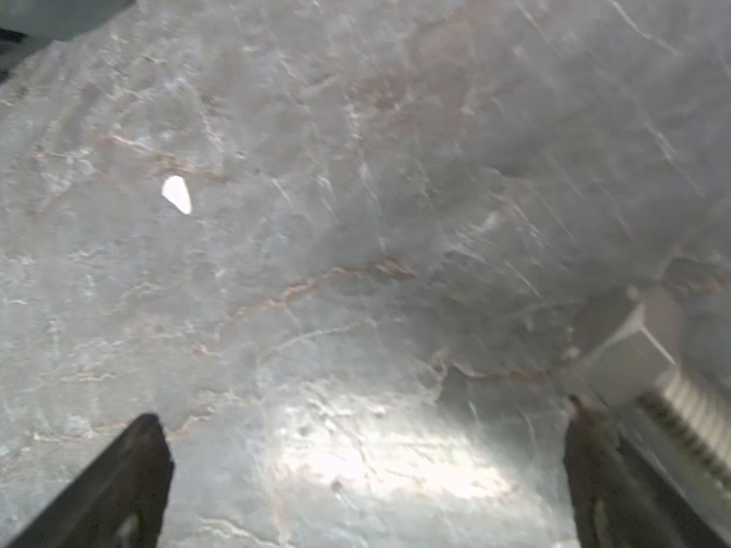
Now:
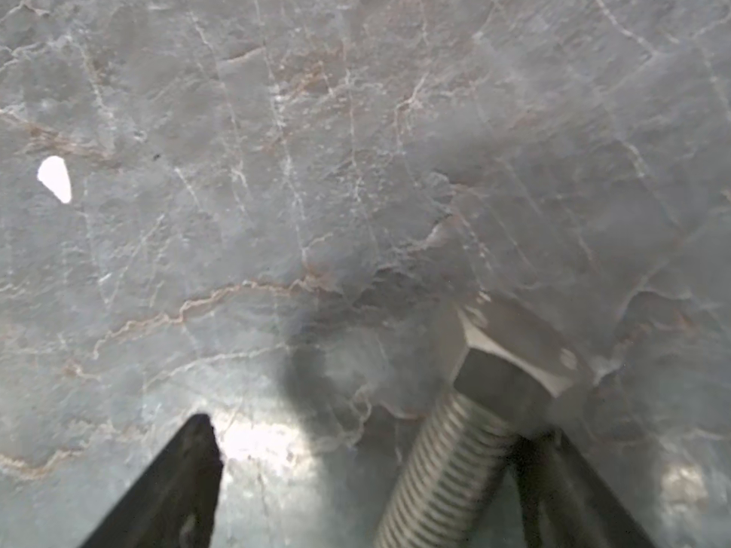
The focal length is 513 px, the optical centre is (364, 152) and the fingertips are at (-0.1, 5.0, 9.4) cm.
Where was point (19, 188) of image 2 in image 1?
[149, 204]
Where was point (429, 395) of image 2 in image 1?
[496, 356]
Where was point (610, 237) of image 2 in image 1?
[645, 213]
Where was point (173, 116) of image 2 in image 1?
[268, 136]
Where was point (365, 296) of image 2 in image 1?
[435, 275]
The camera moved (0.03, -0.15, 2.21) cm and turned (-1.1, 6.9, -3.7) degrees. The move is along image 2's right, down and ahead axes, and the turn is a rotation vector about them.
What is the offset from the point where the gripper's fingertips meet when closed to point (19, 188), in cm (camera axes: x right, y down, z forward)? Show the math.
Match in image 1: (149, 204)
Lens distortion: small
Without the rotation = (149, 204) rotated by (1.1, -6.9, 3.7) degrees = (70, 180)
Shift in x = 70 − 19 = 51 px
Pixels from centre = 70 − 364 = -294 px
Depth = (focal length × move right − pixels from centre × move ahead) ÷ shift = (513 × 0.03 − (-294) × 2.21) ÷ 51 = (15.39 − (-649.74)) ÷ 51 = 665.13 ÷ 51 = 13.0 cm
Right of the camera = (x − centre x) × depth ÷ focal length = (19 − 364) × 13.0 ÷ 513 = -8.7 cm
Down from the camera = (y − centre y) × depth ÷ focal length = (188 − 152) × 13.0 ÷ 513 = 0.9 cm
Offset = (right, down, depth) − fingertips = (-8.7, 0.9, 13.0) − (-0.1, 5.0, 9.4) = (-8.6, -4.1, 3.6) cm
Between the fingers? no
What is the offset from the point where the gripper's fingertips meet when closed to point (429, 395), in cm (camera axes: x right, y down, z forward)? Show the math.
Match in image 1: (496, 356)
Lens distortion: small
Without the rotation = (496, 356) rotated by (1.1, -6.9, 3.7) degrees = (419, 346)
Shift in y = 346 − 395 = -49 px
Pixels from centre = 346 − 152 = 194 px
Depth = (focal length × move down − pixels from centre × move ahead) ÷ shift = (513 × (-0.15) − 194 × 2.21) ÷ (-49) = (-76.95 − 428.74) ÷ (-49) = -505.69 ÷ (-49) = 10.3 cm
Right of the camera ≈ 1.3 cm
Down from the camera ≈ 4.6 cm
Offset = (right, down, depth) − fingertips = (1.3, 4.6, 10.3) − (-0.1, 5.0, 9.4) = (1.4, -0.4, 0.9) cm
Between the fingers? maybe
